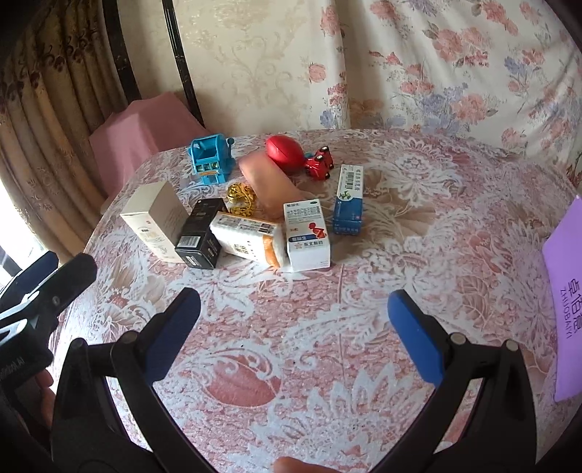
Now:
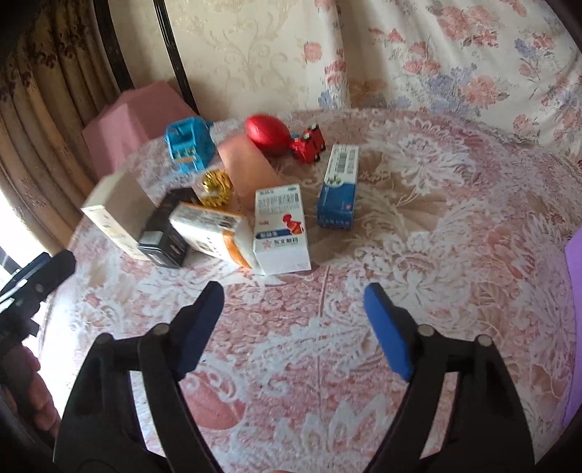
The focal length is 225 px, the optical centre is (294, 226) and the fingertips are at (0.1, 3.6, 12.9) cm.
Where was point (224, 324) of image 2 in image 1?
[259, 314]
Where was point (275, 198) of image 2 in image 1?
[300, 210]
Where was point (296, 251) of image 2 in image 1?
[321, 252]
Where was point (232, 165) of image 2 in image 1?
[256, 181]
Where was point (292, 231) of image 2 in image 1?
[317, 236]
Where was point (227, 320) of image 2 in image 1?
[262, 310]
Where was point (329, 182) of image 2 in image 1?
[341, 197]
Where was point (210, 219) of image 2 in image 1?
[249, 225]
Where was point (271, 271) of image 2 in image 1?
[298, 269]
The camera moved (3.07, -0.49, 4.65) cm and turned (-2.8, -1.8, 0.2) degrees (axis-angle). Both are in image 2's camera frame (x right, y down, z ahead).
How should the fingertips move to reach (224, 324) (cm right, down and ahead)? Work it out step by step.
Match in image 1: (259, 314)
Lens distortion: too large to triangulate
Estimated depth: about 16.8 cm
Right of the camera: about -5.8 cm
Down from the camera: about 8.2 cm
From the fingertips = (right, down, depth) - fingertips = (-5.8, 8.2, 16.8) - (0.1, 3.6, 12.9) = (-5.9, 4.6, 3.9) cm
Between the fingers? no
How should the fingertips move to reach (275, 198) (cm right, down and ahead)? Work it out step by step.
Match in image 1: (300, 210)
Lens distortion: small
Corrected for the turn = (300, 210) rotated by (2.8, 1.8, -0.2) degrees = (307, 199)
Shift in x = 307 - 275 = 32 px
Pixels from centre = 307 - 294 = 13 px
Depth = (focal length * move right - pixels from centre * move ahead) / shift = (225 * 3.07 - 13 * 4.65) / 32 = (690.75 - 60.45) / 32 = 630.3 / 32 = 19.7 cm
Right of the camera = (x - centre x) * depth / focal length = (275 - 294) * 19.7 / 225 = -1.7 cm
Down from the camera = (y - centre y) * depth / focal length = (198 - 226) * 19.7 / 225 = -2.5 cm
From the fingertips = (right, down, depth) - fingertips = (-1.7, -2.5, 19.7) - (0.1, 3.6, 12.9) = (-1.8, -6.1, 6.8) cm
Between the fingers? no
